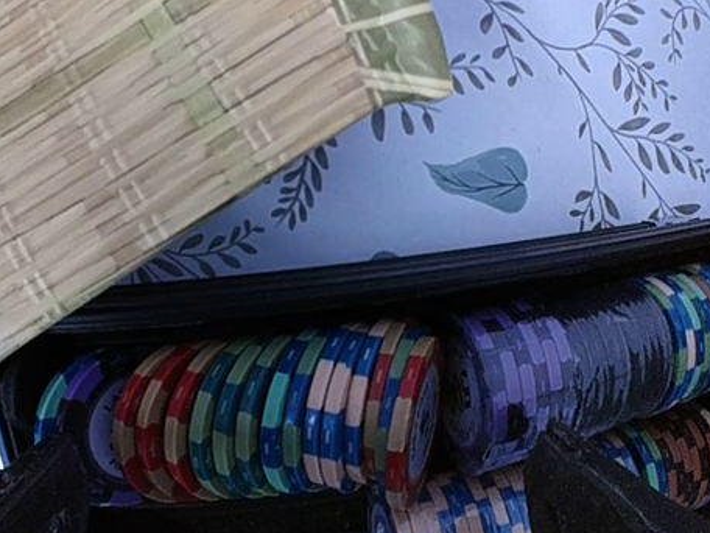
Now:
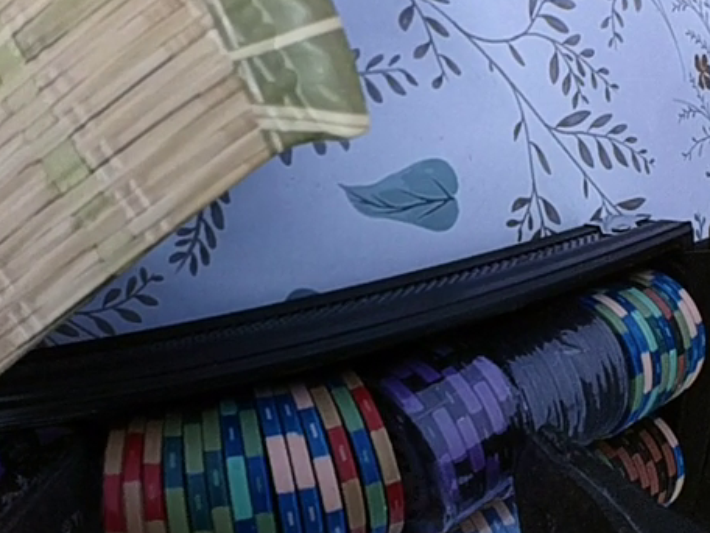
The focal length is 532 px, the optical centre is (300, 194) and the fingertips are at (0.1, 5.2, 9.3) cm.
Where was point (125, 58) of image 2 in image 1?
[258, 25]
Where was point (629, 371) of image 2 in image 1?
[674, 346]
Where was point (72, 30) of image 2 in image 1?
[215, 1]
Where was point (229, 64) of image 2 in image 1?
[343, 35]
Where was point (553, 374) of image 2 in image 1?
[603, 338]
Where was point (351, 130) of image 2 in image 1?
[438, 92]
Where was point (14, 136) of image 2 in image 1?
[161, 80]
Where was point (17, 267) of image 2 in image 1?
[153, 184]
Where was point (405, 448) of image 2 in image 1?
[470, 382]
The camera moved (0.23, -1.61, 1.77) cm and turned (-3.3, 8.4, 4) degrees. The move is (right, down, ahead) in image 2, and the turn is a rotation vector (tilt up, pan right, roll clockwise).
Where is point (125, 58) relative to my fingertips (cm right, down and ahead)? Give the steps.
In image 1: (258, 25)
Lens distortion: small
Without the rotation = (258, 25) rotated by (3.3, -8.4, -4) degrees = (163, -8)
Parallax in y = -8 - 58 = -66 px
Pixels from centre = -8 - 194 = -202 px
Depth = (focal length * move down - pixels from centre * move ahead) / parallax = (532 * (-1.61) - (-202) * 1.77) / (-66) = (-856.52 - (-357.54)) / (-66) = -498.98 / (-66) = 7.6 cm
Right of the camera: about -2.6 cm
Down from the camera: about -2.1 cm
From the fingertips = (right, down, depth) - fingertips = (-2.6, -2.1, 7.6) - (0.1, 5.2, 9.3) = (-2.7, -7.3, -1.7) cm
Between the fingers? no
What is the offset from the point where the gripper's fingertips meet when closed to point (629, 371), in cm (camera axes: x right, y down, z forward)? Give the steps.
In image 1: (674, 346)
Lens distortion: too large to triangulate
Estimated depth: about 10.1 cm
Right of the camera: about 7.5 cm
Down from the camera: about 4.0 cm
From the fingertips = (right, down, depth) - fingertips = (7.5, 4.0, 10.1) - (0.1, 5.2, 9.3) = (7.4, -1.2, 0.8) cm
Between the fingers? no
